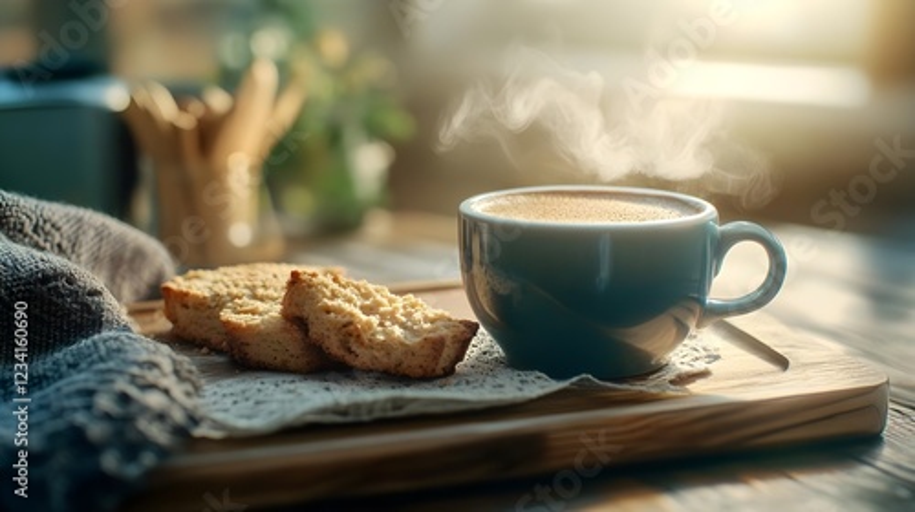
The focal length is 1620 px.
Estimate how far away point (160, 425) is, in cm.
51.9
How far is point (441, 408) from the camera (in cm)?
55.7
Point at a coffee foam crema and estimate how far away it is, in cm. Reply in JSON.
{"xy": [584, 207], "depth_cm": 63.7}
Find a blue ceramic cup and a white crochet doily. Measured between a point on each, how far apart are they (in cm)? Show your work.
Blue ceramic cup: pixel (599, 273), depth ≈ 58.2 cm
White crochet doily: pixel (396, 394), depth ≈ 55.9 cm
Gap in the image plane ≈ 8.3 cm
Depth gap = 58.2 - 55.9 = 2.3 cm
Distance = √(gap in the image plane² + depth gap²) = √(8.3² + 2.3²) = 8.6 cm
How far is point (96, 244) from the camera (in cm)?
70.9
